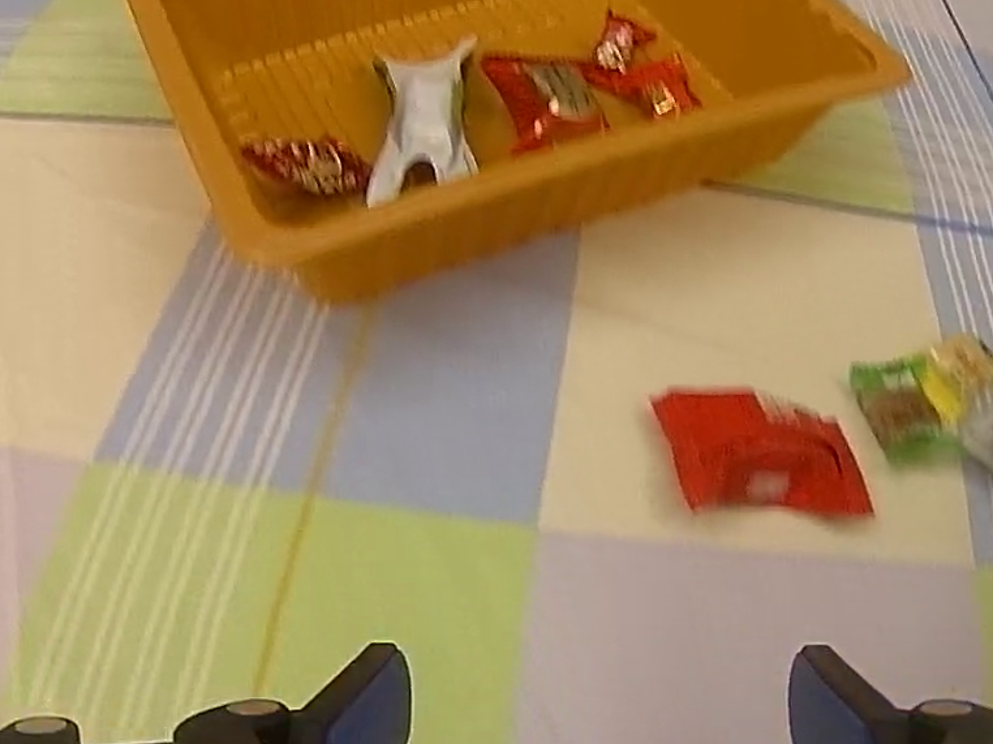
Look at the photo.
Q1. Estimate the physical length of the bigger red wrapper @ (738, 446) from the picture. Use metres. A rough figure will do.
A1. About 0.06 metres.

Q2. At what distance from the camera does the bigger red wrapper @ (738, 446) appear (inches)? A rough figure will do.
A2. About 12 inches.

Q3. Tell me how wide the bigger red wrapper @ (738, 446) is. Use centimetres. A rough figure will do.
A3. About 3 centimetres.

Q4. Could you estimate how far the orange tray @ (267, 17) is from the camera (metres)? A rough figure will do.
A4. About 0.40 metres.

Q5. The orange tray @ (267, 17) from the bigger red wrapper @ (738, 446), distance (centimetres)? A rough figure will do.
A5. About 29 centimetres.

